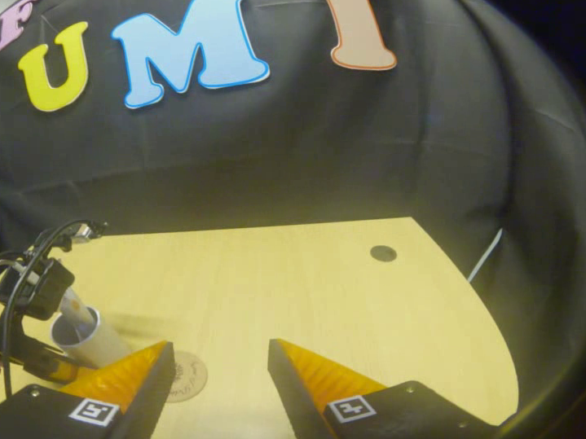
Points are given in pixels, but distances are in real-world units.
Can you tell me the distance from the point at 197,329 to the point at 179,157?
422mm

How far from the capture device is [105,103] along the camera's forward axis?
467 millimetres

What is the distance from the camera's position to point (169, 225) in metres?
0.626

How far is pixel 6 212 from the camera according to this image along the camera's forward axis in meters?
0.543

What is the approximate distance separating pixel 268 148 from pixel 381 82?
298mm

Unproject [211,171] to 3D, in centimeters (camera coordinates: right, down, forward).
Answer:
(-17.8, -12.4, 55.5)

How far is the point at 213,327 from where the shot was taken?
33.4cm

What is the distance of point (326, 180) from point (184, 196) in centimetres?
33.5

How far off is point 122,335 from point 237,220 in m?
0.395

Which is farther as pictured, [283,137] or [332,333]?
[283,137]

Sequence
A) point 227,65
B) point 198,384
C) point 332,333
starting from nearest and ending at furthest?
point 198,384
point 332,333
point 227,65

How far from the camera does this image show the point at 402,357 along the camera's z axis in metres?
0.280

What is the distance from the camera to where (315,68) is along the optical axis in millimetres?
440

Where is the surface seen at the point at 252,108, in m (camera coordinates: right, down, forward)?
(-0.069, -0.255, 0.484)

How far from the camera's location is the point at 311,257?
1.619ft

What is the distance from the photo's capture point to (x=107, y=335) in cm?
22.8

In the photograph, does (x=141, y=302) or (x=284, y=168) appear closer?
(x=141, y=302)

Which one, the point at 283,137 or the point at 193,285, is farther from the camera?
the point at 283,137

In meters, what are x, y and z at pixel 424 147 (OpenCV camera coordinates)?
(0.305, -0.179, 0.516)

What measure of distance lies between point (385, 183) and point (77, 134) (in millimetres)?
801

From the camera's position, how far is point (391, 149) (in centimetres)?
52.8

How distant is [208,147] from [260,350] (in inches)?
18.12

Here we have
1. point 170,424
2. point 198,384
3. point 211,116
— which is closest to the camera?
point 170,424
